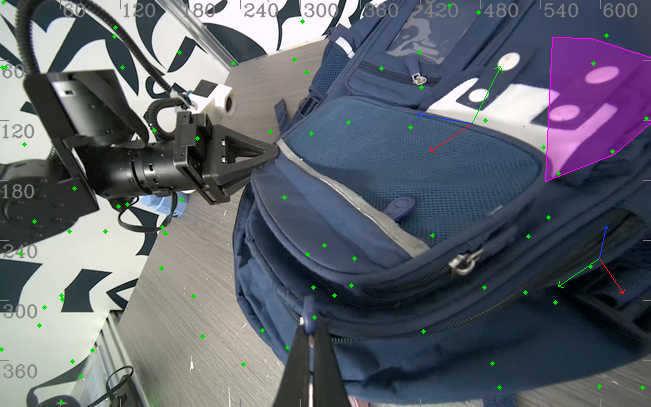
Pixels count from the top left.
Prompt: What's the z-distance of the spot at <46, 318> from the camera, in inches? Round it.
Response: 20

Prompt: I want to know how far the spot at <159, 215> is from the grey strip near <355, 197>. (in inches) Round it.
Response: 26

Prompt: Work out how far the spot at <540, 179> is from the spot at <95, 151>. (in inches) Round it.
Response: 15

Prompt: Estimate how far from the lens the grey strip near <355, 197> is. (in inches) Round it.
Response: 7

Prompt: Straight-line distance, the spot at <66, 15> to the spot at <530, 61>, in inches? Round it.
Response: 30

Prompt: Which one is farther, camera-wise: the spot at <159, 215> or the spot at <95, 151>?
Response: spot at <159, 215>

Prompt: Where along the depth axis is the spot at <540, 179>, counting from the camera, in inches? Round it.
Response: 5

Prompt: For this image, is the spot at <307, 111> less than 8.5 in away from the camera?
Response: nope

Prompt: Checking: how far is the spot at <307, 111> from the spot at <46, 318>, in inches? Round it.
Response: 28

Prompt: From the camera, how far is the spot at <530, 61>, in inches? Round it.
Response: 7

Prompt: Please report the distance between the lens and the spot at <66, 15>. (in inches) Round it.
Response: 18

